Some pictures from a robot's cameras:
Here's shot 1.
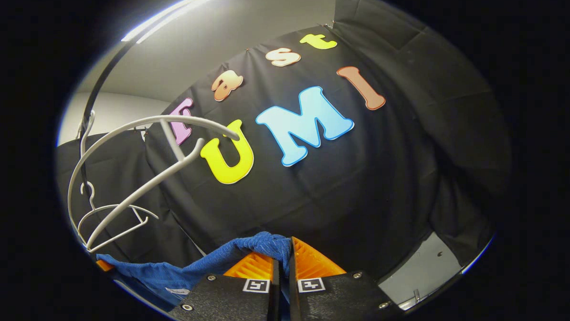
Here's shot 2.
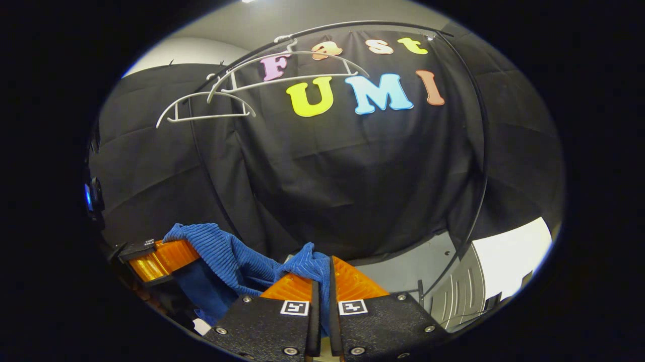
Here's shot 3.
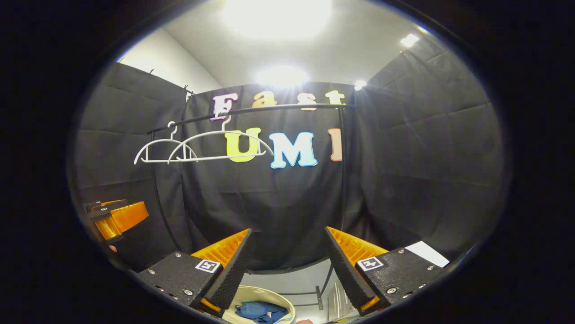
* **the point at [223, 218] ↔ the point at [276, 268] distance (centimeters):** 72
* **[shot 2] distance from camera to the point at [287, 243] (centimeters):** 99
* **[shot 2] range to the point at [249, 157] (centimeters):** 92
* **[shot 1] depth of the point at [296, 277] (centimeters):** 6
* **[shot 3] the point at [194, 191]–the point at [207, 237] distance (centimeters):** 42
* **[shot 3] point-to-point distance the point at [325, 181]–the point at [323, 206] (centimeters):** 23
